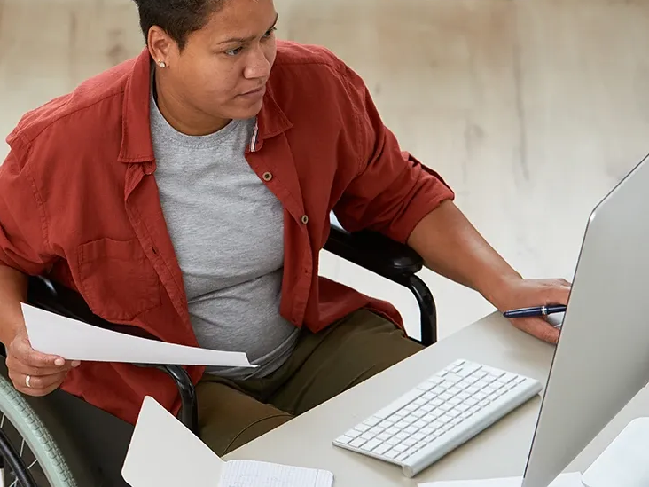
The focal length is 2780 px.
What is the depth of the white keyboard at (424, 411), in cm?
275.3
